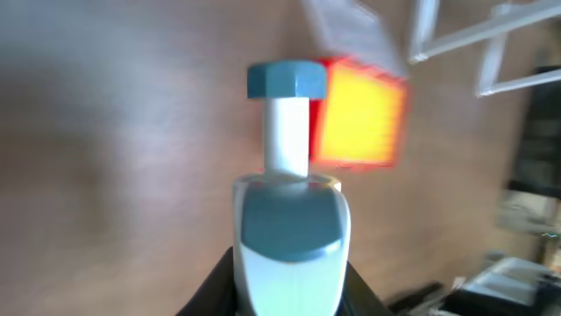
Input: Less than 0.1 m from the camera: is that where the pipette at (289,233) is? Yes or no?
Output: Yes
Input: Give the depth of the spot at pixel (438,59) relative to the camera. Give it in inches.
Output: Approximately 18.7 in
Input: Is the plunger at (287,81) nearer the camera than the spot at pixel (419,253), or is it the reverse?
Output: The plunger at (287,81)
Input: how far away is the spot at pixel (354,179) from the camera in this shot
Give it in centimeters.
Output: Approximately 37.3 cm
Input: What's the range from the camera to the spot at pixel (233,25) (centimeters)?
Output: Approximately 23.1 cm
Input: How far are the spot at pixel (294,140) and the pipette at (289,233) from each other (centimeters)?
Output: Approximately 2.4 cm
